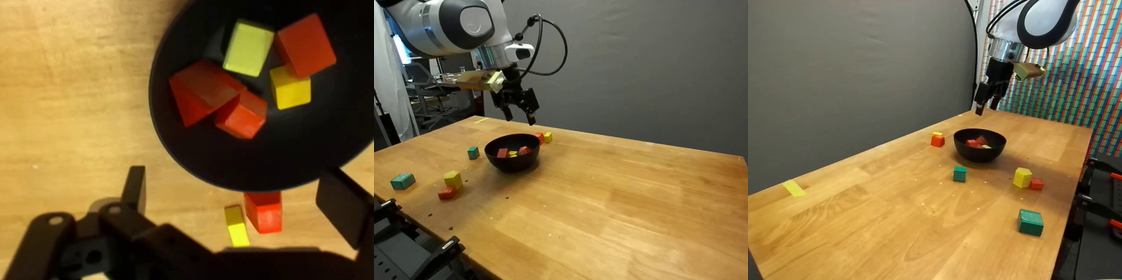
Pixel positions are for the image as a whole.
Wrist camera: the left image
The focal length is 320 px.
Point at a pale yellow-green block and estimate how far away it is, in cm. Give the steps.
Location: (249, 49)
Edge pixels: (240, 73), (256, 25)
Apparent size = √((256 - 240)² + (73 - 25)²) = 51 px
True size ≈ 3.5 cm
Distance = focal length · true size / apparent size = 320 · 3.5 / 51 = 22.0 cm
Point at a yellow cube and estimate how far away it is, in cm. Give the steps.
Location: (291, 91)
Edge pixels: (286, 66), (296, 106)
Apparent size = √((296 - 286)² + (106 - 66)²) = 41 px
True size ≈ 3.3 cm
Distance = focal length · true size / apparent size = 320 · 3.3 / 41 = 25.8 cm
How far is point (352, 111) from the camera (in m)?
0.251
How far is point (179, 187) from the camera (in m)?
0.344
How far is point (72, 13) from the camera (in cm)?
24.6
